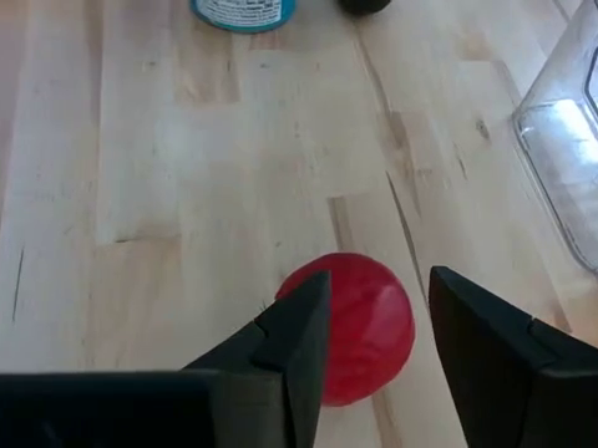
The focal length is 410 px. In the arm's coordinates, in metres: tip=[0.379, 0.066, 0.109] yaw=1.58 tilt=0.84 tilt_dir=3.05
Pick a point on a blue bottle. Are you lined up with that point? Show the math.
Blue bottle: pixel (234, 20)
Spot straight below the gripper: (360, 334)
Offset right in the picture ≈ -0.085 m
Offset up in the picture ≈ 0.228 m
Picture right, in the arm's axes = (cos(yaw), sin(yaw)) = (cos(1.58), sin(1.58)) = (-0.009, 1.000)
Picture up, in the arm's axes = (-sin(yaw), cos(yaw)) = (-1.000, -0.009)
Move = offset right * picture right + offset up * picture up = -0.085 * (-0.009, 1.000) + 0.228 * (-1.000, -0.009) = (-0.227, -0.087) m
New position = tip + move = (0.379, 0.066) + (-0.227, -0.087) = (0.152, -0.021) m
Distance to move = sqrt((-0.227)^2 + (-0.087)^2) = 0.243 m
Lined up (within 0.02 m)? 0.243 >= 0.02, so no
